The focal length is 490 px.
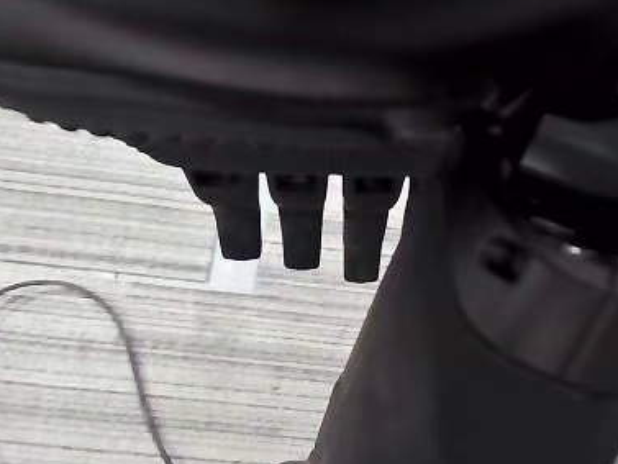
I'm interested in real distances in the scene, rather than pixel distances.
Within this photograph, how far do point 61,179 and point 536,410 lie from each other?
0.712 meters

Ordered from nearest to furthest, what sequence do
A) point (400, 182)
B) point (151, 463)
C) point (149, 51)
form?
point (149, 51)
point (400, 182)
point (151, 463)

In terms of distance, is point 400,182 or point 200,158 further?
point 400,182

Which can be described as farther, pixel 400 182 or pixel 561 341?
pixel 400 182

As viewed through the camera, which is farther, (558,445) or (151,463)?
(151,463)

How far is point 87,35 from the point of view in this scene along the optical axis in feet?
0.166

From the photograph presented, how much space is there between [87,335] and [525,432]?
0.631 meters

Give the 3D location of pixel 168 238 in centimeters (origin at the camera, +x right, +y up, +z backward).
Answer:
(-17.7, -1.0, -65.2)

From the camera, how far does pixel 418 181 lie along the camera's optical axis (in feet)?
0.222

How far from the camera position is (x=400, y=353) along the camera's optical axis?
7.1 centimetres

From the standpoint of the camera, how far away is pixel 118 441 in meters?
0.573

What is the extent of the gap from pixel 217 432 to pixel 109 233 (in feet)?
0.920

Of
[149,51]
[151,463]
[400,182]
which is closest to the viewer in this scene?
[149,51]

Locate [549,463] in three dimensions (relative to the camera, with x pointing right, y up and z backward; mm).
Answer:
(32, -31, -61)

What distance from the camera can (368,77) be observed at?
0.052 m

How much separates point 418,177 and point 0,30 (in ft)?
0.156

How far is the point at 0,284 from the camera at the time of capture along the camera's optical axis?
2.074ft

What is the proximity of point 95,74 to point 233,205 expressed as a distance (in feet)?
0.231

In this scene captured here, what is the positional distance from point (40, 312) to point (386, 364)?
0.643 metres

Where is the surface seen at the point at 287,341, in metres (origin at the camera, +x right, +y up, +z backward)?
(-0.026, -0.136, -0.608)

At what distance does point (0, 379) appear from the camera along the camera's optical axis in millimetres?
596

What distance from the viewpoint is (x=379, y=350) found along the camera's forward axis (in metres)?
0.076

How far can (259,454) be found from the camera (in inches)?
22.31
